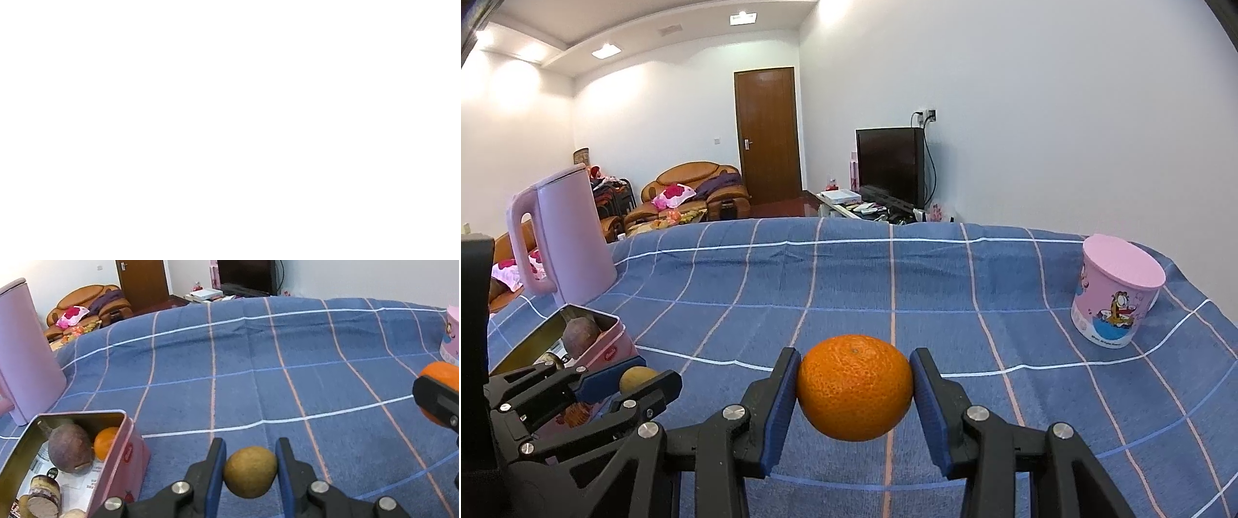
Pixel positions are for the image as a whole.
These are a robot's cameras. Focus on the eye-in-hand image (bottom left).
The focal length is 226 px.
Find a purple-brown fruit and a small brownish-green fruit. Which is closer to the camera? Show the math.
Purple-brown fruit: pixel (71, 448), depth ≈ 14.8 cm
Small brownish-green fruit: pixel (251, 471), depth ≈ 9.6 cm
Compare the depths: 9.6 < 14.8
Answer: small brownish-green fruit
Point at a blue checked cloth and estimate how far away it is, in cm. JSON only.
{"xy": [256, 375], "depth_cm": 27.4}
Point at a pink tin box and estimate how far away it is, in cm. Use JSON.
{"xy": [116, 467], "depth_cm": 13.1}
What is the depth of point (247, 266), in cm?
156.2
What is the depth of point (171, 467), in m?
0.175
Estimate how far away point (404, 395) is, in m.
0.220
